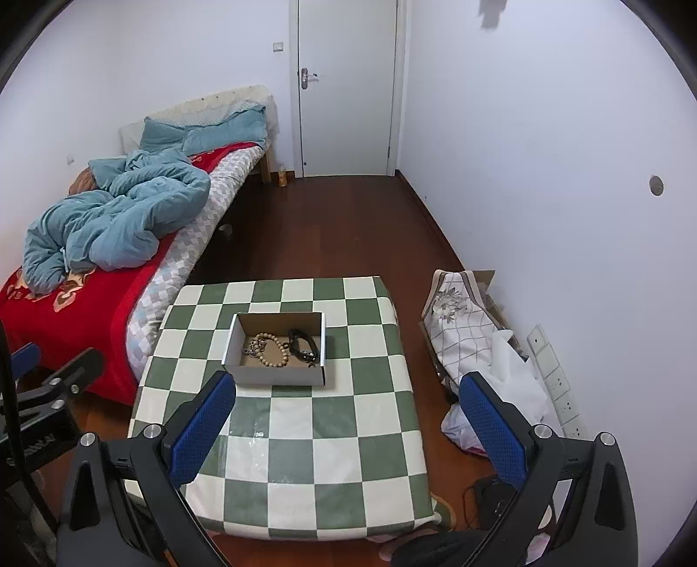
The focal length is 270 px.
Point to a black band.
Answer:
[302, 343]

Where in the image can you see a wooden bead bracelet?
[272, 348]

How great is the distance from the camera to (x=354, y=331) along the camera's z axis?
1.863 ft

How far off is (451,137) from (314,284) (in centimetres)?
121.7

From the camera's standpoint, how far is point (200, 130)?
1670mm

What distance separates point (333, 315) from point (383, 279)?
2.604ft

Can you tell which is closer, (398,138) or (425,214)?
(425,214)

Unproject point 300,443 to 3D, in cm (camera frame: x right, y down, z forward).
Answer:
(-7.7, 24.6, 39.7)

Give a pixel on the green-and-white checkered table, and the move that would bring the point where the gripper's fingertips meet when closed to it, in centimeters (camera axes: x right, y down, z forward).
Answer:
[305,436], offset (-7.1, 20.0, 27.8)

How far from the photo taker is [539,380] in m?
0.687

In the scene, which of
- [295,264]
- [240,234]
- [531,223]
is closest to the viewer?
[531,223]

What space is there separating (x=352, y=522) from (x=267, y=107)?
242.5 cm

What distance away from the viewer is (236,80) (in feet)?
5.040

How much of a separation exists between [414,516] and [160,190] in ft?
3.584

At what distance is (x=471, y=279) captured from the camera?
898 mm

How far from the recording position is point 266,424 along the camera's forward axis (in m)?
0.418

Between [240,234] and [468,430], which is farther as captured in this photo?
[240,234]

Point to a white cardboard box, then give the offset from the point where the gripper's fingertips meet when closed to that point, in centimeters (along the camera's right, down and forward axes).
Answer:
(279,375), offset (-11.8, 10.1, 31.4)

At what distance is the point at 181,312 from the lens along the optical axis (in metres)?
0.587

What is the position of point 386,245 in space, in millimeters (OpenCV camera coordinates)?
(232, -298, 1557)

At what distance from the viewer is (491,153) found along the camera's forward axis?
0.913 m
